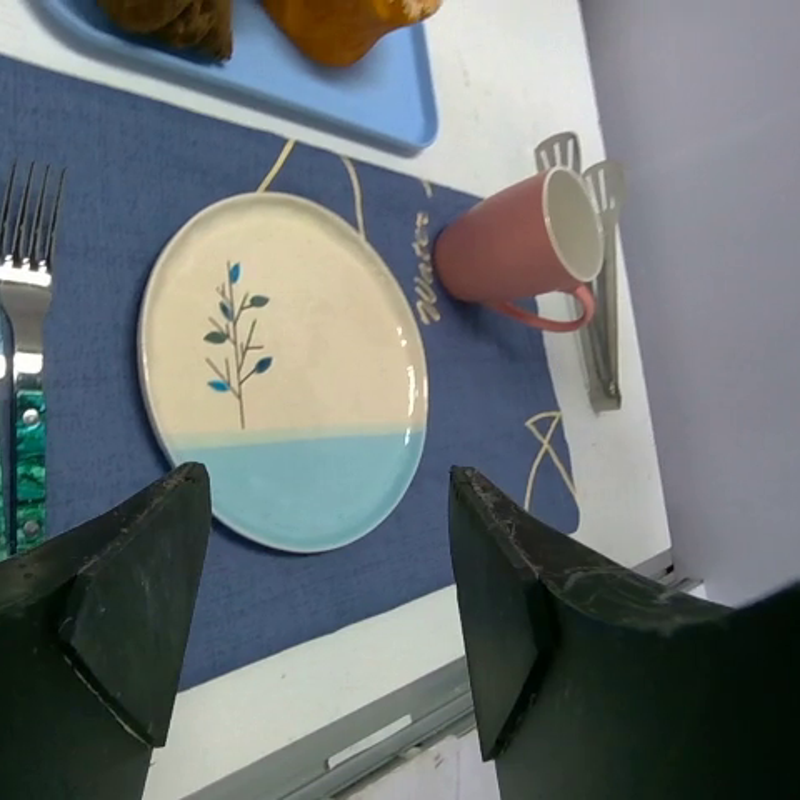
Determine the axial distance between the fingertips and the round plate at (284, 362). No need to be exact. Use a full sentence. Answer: Along where the gripper points, the separation between its tips and the round plate is 18 cm.
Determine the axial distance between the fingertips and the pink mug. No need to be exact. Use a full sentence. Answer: Along where the gripper points, the separation between its tips and the pink mug is 28 cm.
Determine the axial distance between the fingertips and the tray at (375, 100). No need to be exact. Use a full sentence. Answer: Along where the gripper points, the separation between its tips and the tray at (375, 100) is 39 cm.
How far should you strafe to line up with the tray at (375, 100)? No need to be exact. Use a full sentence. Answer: The side-to-side move that centers the gripper on the tray at (375, 100) is 2 cm right.
